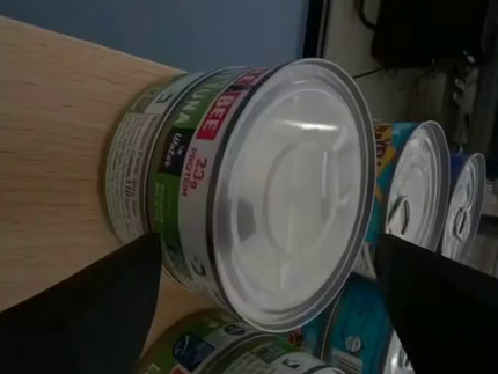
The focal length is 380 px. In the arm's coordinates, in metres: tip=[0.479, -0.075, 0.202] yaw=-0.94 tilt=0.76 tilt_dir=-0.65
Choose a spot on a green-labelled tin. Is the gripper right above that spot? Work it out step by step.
Green-labelled tin: pixel (240, 193)
Going straight down, the gripper lands at: (260, 245)
Offset right in the picture ≈ -0.008 m
Offset up in the picture ≈ 0.017 m
Picture right, in the arm's axes = (cos(yaw), sin(yaw)) = (cos(-0.94), sin(-0.94)) = (0.590, -0.808)
Picture up, in the arm's axes = (-sin(yaw), cos(yaw)) = (0.808, 0.590)
Move = offset right × picture right + offset up × picture up = -0.008 × (0.590, -0.808) + 0.017 × (0.808, 0.590) = (0.009, 0.016) m
Target = tip + move = (0.479, -0.075) + (0.009, 0.016) = (0.488, -0.059) m
Length of the move = √(0.009² + 0.016²) = 0.018 m
Lined up (within 0.02 m)? 0.018 < 0.02, so yes
